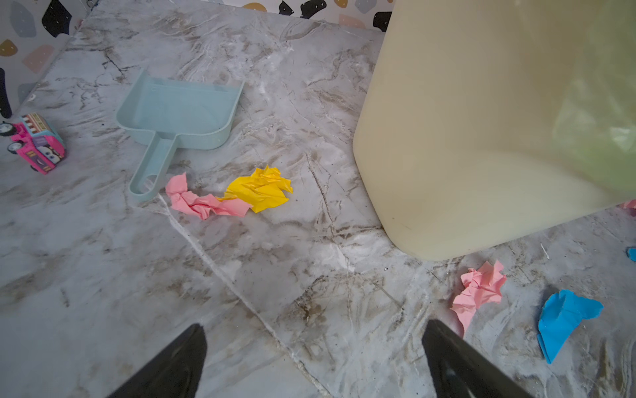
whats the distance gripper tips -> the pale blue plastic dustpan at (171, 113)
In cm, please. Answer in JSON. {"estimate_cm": 30.1}
